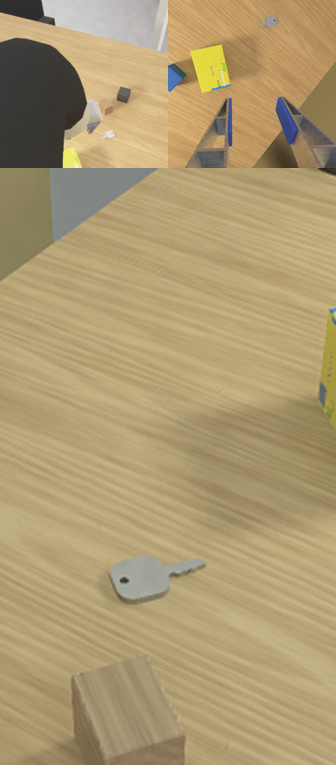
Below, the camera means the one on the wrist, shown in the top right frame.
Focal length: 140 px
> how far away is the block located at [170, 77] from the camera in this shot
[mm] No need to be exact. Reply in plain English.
Along the camera's viewing axis, the block located at [170, 77] is 249 millimeters out.
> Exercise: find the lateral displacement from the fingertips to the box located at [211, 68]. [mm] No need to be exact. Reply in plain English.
In the left-right direction, the box located at [211, 68] is displaced from the claw by 57 millimeters left.
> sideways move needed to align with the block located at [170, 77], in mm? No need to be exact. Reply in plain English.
The arm's lateral step to align the jaws with the block located at [170, 77] is 132 millimeters left.
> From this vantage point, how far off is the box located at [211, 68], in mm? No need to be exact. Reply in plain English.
The camera is separated from the box located at [211, 68] by 245 millimeters.
